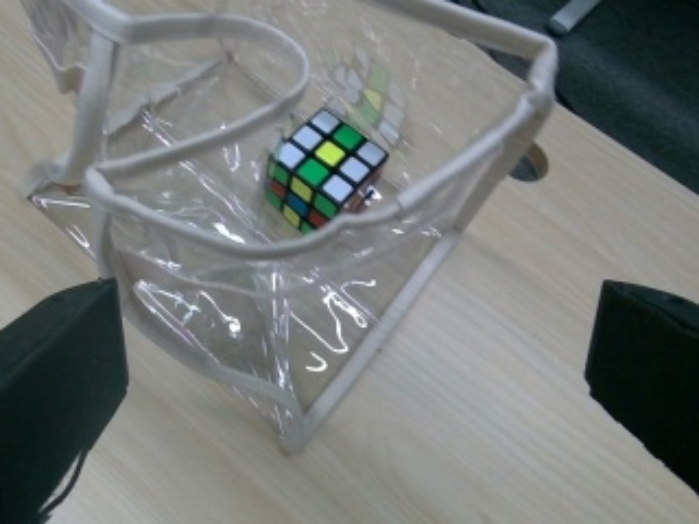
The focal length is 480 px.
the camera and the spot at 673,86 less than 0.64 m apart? no
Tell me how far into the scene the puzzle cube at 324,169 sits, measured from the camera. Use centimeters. 29.6 cm or so.
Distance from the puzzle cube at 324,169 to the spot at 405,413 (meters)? Approximately 0.161 m.
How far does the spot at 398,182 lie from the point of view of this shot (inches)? Maybe 14.7 in.
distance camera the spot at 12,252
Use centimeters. Around 28.3 cm.
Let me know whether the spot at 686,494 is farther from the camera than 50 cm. no
